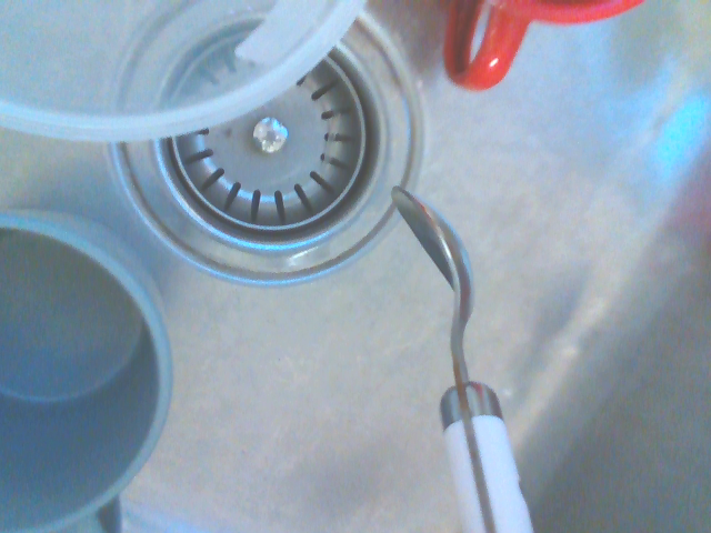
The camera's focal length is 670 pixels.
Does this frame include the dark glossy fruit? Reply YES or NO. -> NO
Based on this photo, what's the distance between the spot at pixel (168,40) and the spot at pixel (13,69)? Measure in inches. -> 2.4 inches
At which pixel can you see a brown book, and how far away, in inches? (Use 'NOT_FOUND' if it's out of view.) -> NOT_FOUND
